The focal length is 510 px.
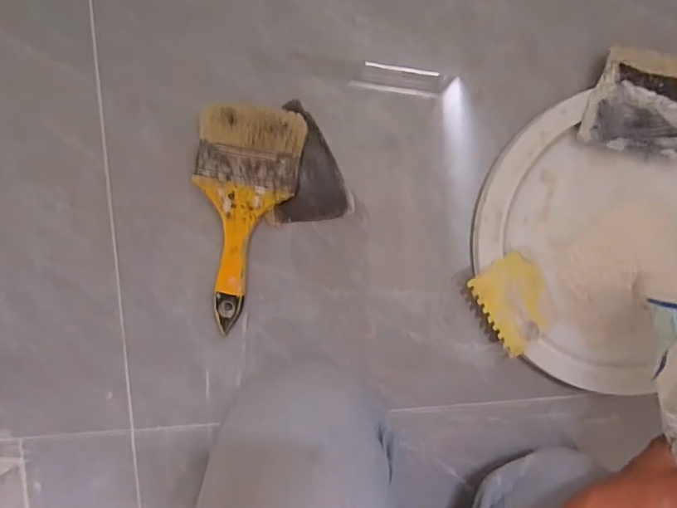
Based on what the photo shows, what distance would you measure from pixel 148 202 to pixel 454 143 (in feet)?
1.010

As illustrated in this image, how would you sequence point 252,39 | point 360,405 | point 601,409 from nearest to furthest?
point 360,405, point 252,39, point 601,409

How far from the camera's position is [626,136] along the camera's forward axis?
493mm

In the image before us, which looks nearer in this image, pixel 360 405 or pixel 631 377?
pixel 360 405

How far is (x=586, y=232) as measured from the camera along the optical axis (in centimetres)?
51.1

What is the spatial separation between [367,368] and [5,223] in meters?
0.377

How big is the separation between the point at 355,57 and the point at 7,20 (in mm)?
323

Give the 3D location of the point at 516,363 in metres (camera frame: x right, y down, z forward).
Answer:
(0.185, 0.113, 0.527)

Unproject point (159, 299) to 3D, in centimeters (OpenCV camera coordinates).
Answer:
(-17.7, 4.5, 50.3)

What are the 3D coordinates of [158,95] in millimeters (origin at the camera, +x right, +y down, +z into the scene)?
(-174, -153, 490)

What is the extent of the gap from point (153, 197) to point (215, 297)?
0.379 ft

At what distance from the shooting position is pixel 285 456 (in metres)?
0.384

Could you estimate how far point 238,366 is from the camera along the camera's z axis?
0.506 m

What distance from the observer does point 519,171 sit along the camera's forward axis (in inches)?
19.35

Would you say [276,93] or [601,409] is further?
[601,409]

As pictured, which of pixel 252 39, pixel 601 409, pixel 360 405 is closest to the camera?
pixel 360 405

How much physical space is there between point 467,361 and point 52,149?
457mm

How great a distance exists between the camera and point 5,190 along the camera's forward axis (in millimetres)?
479

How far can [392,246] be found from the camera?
1.683 ft

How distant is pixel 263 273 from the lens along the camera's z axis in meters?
0.505

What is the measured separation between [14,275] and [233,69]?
0.294 m

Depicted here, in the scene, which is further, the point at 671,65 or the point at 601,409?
the point at 601,409

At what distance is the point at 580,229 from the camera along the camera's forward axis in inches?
20.17
